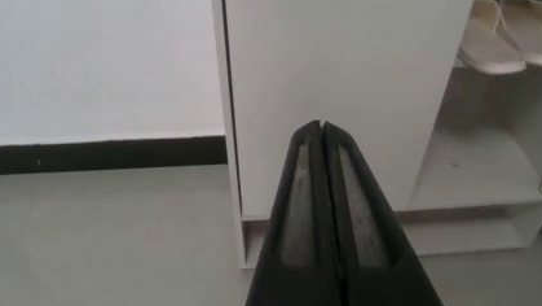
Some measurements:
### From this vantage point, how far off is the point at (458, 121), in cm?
I'd say 74.3 centimeters.

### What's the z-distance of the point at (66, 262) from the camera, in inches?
That's 27.5 inches.

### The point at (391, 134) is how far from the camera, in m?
I'd estimate 0.489 meters.

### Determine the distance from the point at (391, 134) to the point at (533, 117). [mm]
327 millimeters

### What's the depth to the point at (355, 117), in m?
Close to 0.467 meters.

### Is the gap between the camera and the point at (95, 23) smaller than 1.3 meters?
yep

